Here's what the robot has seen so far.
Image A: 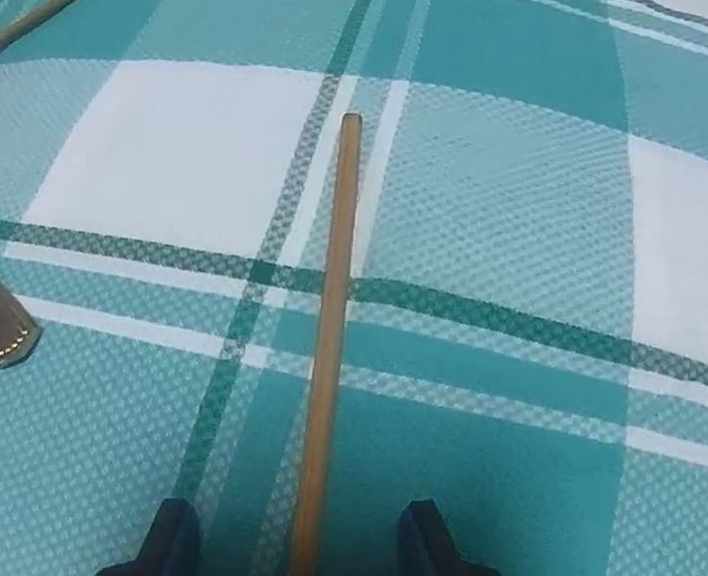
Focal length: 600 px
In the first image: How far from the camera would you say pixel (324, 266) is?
0.151 meters.

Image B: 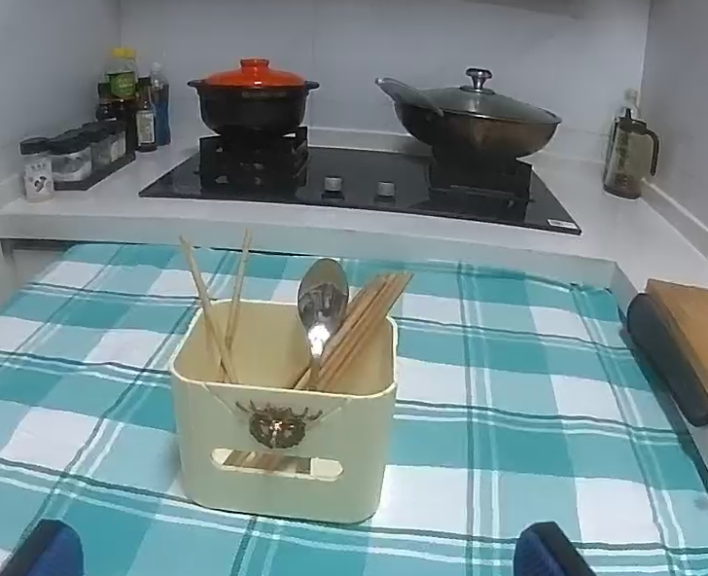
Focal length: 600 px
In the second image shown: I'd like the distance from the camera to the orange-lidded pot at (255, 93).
1.033 meters.

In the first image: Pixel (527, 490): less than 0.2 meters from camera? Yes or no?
Yes.

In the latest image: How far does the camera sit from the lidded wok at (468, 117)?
0.963 meters.

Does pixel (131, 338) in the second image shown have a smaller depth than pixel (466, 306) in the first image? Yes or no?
No.

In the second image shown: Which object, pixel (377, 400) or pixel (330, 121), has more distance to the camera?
Pixel (330, 121).

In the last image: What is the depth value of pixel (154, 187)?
0.999 meters.

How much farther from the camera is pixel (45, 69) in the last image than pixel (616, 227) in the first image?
0.845 meters.

